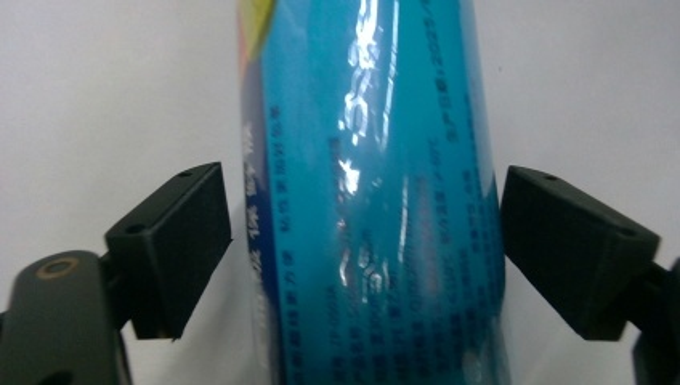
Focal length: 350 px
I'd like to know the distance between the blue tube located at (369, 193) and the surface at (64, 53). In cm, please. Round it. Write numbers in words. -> Twelve centimetres.
